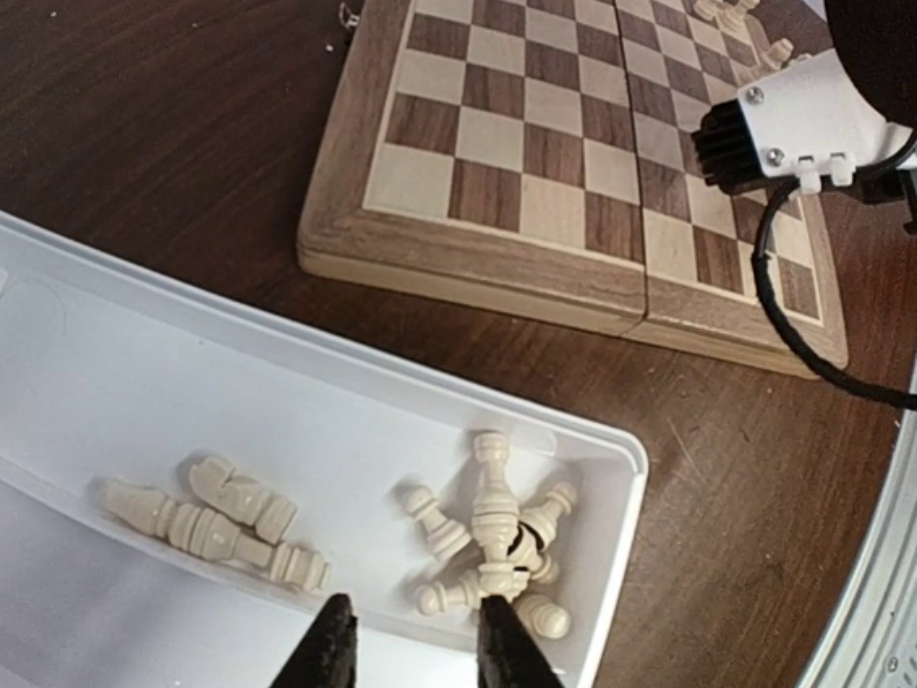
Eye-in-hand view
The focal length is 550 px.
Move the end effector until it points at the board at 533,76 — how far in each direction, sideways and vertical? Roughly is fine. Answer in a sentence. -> Shift it 6 centimeters right and 10 centimeters up.
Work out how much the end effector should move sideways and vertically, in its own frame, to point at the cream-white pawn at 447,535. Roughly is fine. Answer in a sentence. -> You'd move 1 centimeter right and 5 centimeters down.
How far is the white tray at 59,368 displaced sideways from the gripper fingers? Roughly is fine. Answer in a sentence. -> My estimate is 14 centimeters left.
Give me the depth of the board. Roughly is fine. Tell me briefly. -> Somewhere near 24 centimeters.
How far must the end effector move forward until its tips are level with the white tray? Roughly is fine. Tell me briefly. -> Around 10 centimeters forward.
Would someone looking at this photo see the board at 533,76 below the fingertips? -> No.
